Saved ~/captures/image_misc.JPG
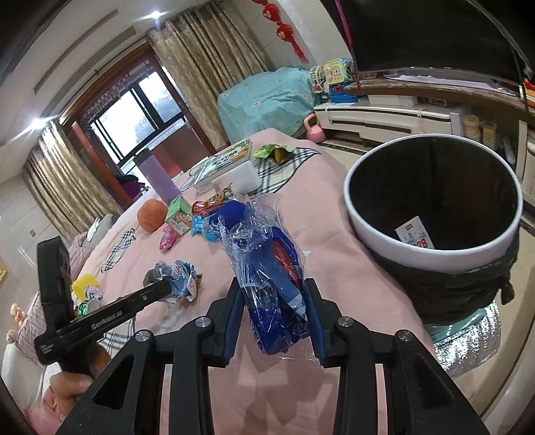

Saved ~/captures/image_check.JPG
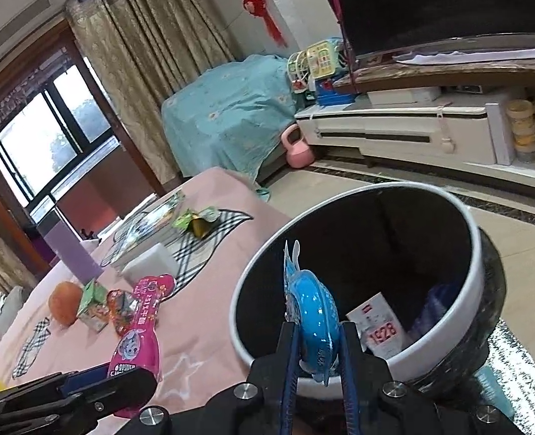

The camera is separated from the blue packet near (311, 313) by 10.8 centimetres.
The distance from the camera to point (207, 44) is 240.5 centimetres.
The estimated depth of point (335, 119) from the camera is 143.6 centimetres.
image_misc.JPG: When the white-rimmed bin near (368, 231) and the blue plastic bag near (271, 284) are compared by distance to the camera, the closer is the blue plastic bag.
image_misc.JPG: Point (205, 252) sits 29.4 centimetres from the camera.
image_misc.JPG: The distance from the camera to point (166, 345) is 6.5 centimetres.
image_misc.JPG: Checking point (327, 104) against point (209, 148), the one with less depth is point (327, 104).
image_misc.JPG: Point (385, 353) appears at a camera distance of 6.1 centimetres.
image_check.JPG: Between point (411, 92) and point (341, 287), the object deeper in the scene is point (411, 92).
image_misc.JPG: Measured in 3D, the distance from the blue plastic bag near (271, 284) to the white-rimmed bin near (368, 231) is 9.5 centimetres.
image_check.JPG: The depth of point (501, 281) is 17.2 centimetres.
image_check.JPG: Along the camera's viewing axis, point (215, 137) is 172.1 centimetres out.
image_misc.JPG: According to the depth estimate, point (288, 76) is 145.2 centimetres from the camera.
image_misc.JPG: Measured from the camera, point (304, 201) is 26.4 centimetres away.
